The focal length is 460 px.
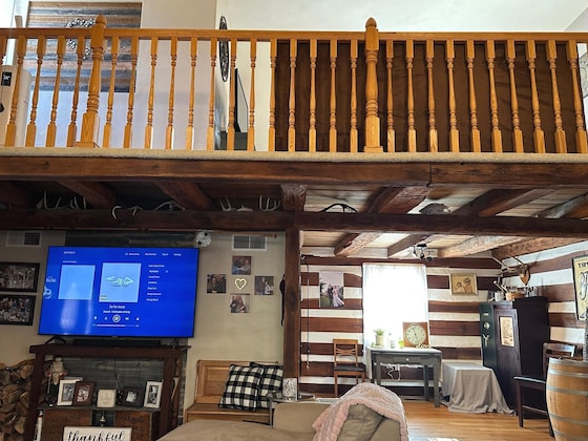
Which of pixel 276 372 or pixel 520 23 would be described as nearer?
pixel 276 372

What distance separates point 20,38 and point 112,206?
156 centimetres

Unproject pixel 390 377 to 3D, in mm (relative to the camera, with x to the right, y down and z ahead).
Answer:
(1500, 2458, 7344)

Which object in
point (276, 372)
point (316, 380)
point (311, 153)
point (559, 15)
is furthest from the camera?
point (316, 380)

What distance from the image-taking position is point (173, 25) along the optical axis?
474cm

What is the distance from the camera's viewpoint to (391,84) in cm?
316

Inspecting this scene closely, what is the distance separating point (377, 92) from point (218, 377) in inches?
113

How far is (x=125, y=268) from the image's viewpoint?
431cm

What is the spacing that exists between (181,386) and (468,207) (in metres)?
3.12

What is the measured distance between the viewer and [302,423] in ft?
11.1

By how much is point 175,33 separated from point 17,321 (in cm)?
315

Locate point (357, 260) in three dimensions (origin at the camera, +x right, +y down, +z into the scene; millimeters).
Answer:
(1049, 670, 7747)

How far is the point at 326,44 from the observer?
11.0 feet

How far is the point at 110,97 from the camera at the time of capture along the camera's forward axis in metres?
3.06

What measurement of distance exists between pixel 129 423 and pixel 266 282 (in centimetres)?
172

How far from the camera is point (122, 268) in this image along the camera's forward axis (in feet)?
14.1

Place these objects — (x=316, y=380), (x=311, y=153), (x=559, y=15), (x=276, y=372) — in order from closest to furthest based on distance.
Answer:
1. (x=311, y=153)
2. (x=276, y=372)
3. (x=559, y=15)
4. (x=316, y=380)

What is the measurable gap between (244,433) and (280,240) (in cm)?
191

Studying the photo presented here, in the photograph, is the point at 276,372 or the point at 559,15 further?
the point at 559,15

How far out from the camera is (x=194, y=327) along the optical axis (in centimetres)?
435

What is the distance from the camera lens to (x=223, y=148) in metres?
4.60

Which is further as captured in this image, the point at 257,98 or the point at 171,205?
the point at 257,98

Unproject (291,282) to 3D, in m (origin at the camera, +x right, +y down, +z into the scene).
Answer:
(-0.02, 0.54, 4.01)
